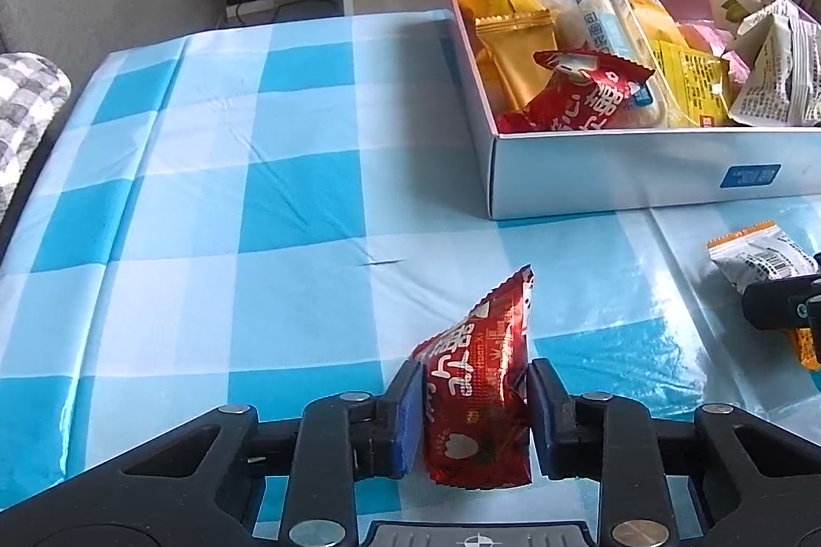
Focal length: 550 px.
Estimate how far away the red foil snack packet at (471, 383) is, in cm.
15.2
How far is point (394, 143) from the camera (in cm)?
26.7
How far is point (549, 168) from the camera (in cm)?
22.2
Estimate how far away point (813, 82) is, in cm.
22.7
